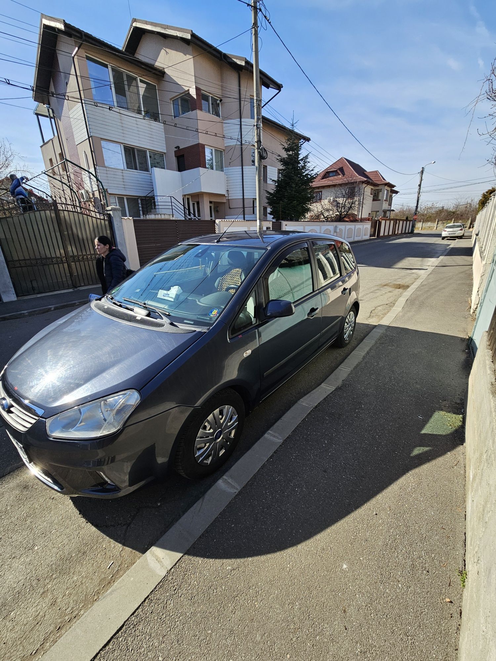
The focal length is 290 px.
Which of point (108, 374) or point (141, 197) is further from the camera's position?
point (141, 197)

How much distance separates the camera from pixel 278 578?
169cm

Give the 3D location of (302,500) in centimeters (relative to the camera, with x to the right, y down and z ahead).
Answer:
(40, 125, 215)

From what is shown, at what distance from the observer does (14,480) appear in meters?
2.39

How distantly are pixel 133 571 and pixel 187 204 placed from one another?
20.8 meters

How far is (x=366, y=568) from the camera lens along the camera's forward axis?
5.69 feet

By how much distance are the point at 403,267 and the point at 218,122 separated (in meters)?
15.4

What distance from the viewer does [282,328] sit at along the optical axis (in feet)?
9.22

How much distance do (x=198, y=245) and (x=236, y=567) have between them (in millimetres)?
2874

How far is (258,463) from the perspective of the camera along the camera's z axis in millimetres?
2469

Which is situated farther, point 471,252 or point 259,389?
point 471,252

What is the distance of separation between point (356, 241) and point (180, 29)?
20.1 m

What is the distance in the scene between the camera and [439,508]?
208 cm

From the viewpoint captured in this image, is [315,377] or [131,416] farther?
[315,377]

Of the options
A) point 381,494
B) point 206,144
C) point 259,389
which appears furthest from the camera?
point 206,144

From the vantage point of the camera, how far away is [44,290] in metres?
8.75

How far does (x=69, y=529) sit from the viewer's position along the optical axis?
1.98m

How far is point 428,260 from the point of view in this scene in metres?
14.5

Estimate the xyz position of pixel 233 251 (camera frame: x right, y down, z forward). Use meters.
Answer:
(-0.15, -0.80, 2.95)

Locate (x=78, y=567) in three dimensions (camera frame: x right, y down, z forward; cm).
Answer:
(-103, 144, 177)

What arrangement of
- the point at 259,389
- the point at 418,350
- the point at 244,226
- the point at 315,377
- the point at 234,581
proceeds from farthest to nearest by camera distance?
the point at 244,226, the point at 418,350, the point at 315,377, the point at 259,389, the point at 234,581

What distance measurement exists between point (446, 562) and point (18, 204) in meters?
11.2

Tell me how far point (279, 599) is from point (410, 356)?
3.73m
